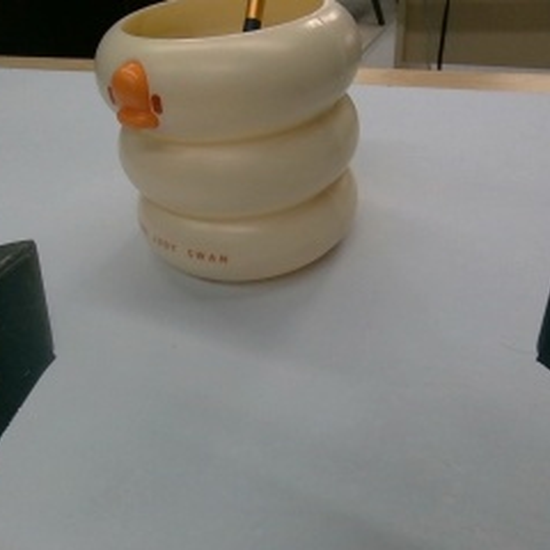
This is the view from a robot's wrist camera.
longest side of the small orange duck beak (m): 0.021
